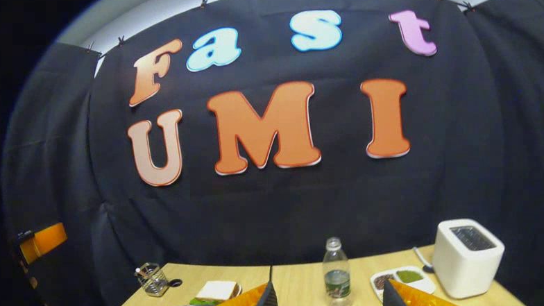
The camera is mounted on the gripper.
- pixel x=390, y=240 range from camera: 25.8 inches
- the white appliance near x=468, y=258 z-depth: 10.3 inches
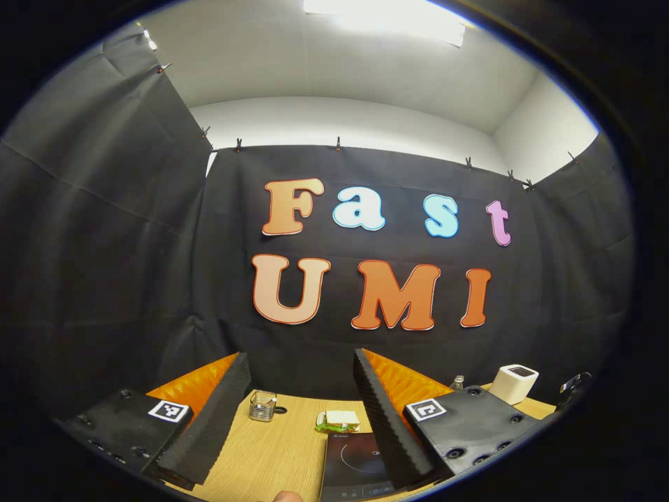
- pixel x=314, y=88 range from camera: 85.2 inches
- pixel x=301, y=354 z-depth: 30.0 inches
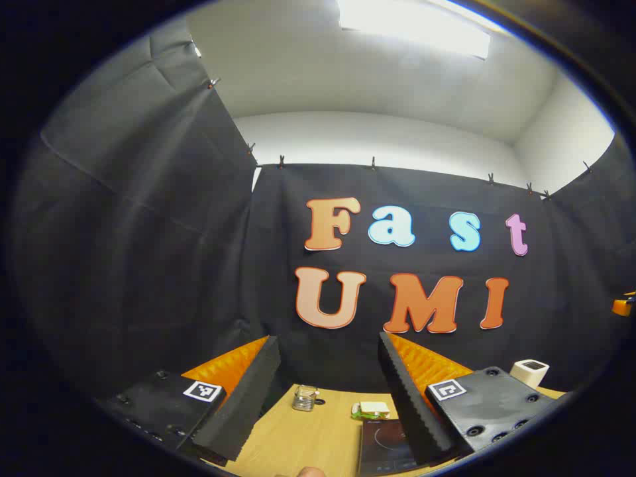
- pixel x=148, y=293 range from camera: 15.9 inches
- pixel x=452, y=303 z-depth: 28.7 inches
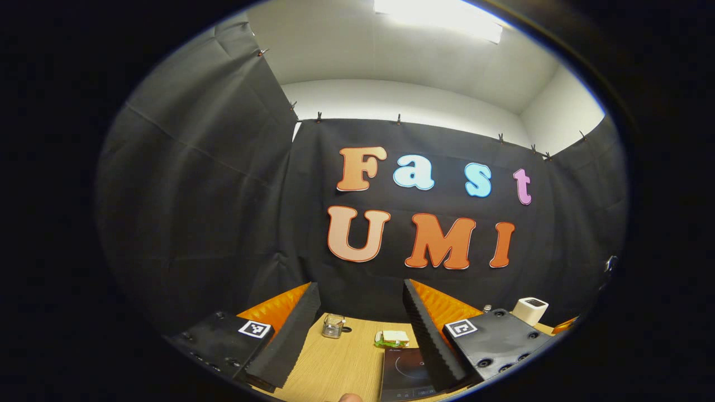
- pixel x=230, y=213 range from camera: 20.3 inches
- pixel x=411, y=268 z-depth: 29.7 inches
